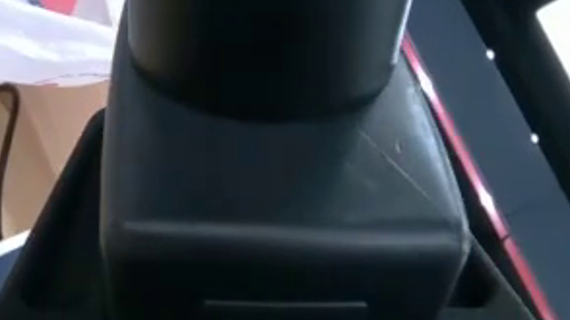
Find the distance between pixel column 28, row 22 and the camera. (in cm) 20.9
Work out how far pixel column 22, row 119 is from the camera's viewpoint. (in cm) 45.0
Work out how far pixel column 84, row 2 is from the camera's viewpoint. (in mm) 309
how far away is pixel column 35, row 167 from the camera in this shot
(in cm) 43.3
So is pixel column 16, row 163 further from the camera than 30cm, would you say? yes
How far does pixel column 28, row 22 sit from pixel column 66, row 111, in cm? 28.4
